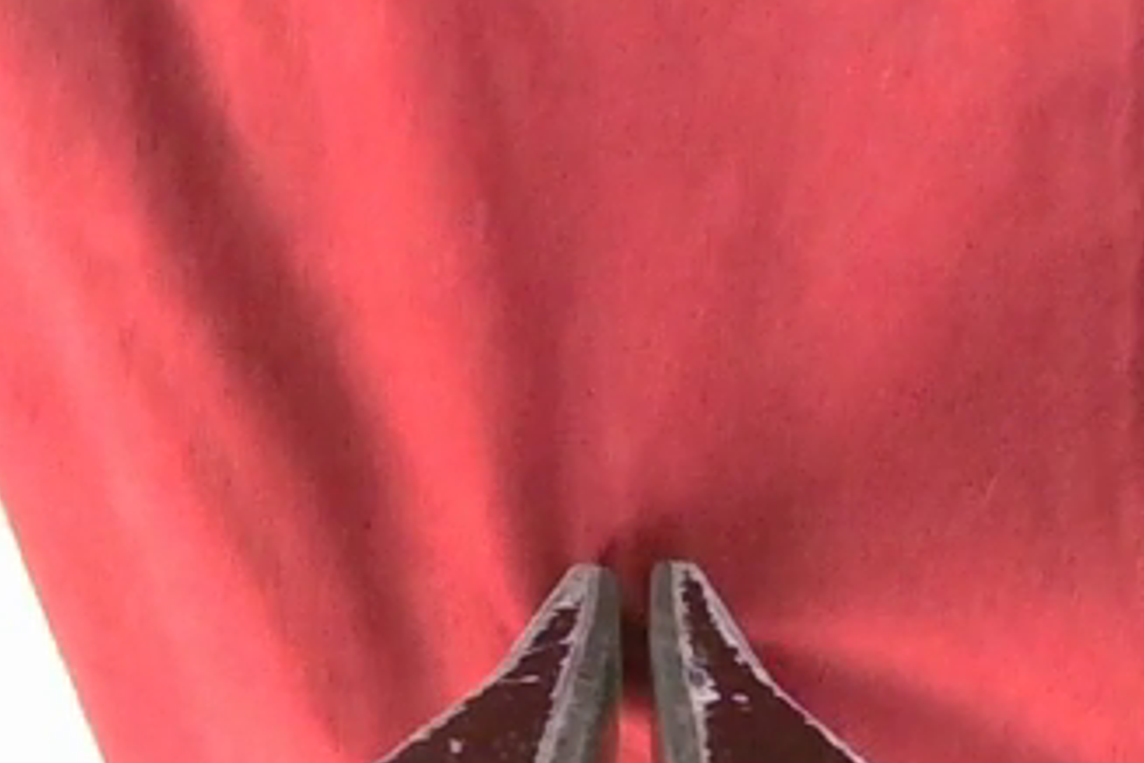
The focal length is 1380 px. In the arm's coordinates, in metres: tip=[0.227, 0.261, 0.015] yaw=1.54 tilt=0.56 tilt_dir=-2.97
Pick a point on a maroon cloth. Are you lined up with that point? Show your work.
Maroon cloth: pixel (1033, 110)
Spot straight below the gripper: (630, 586)
Error right in the image ≈ 0.037 m
Error up in the image ≈ 0.052 m
Image right, in the arm's axes = (cos(yaw), sin(yaw)) = (cos(1.54), sin(1.54)) = (0.031, 1.000)
Image up, in the arm's axes = (-sin(yaw), cos(yaw)) = (-1.000, 0.031)
Move = error right × image right + error up × image up = 0.037 × (0.031, 1.000) + 0.052 × (-1.000, 0.031) = (-0.051, 0.039) m
Target = tip + move = (0.227, 0.261) + (-0.051, 0.039) = (0.176, 0.300) m
Length of the move = √((-0.051)² + 0.039²) = 0.064 m
Lined up (within 0.02 m)? 0.064 ≥ 0.02, so no
